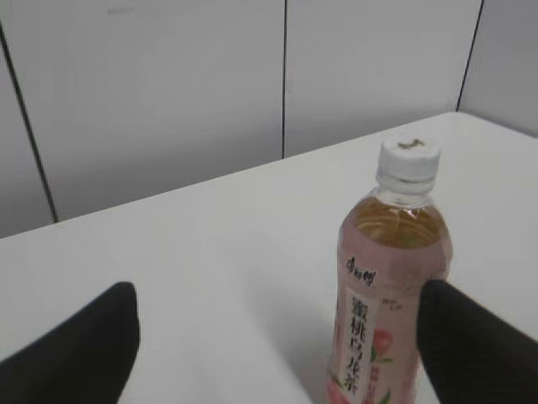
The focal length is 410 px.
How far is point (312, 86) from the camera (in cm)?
71.7
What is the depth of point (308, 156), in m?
0.686
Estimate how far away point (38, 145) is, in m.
0.555
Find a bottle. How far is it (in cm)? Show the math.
Location: (395, 244)
Opposite edges: (337, 266), (446, 275)
Apparent size = √((446 − 337)² + (275 − 266)²) = 109 px
Actual size ≈ 5.8 cm
Distance from the camera = focal length × actual size / apparent size = 410 × 5.8 / 109 = 21.8 cm
